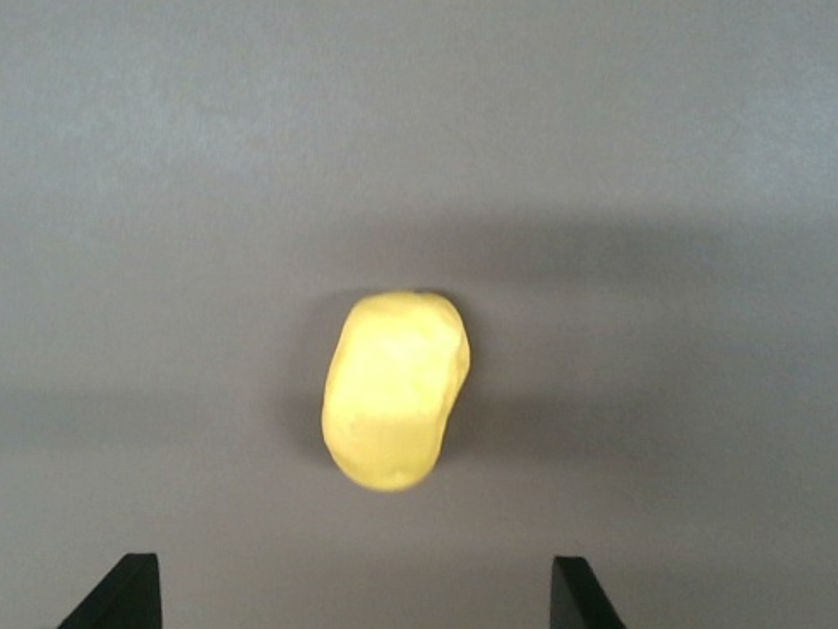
Does the potato surpass 0.12 metres in width? Answer yes or no.
No.
Work out how long the potato is. [m]
0.089
Checking: how far is the potato from my camera right now? [m]
0.275
